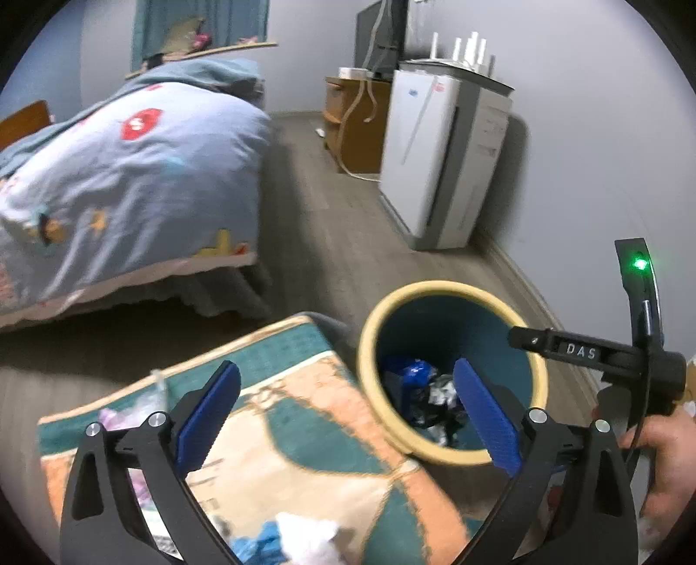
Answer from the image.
farther from camera (pixel x=373, y=171 vs pixel x=439, y=144): pixel x=373, y=171
patterned mat in frame: yep
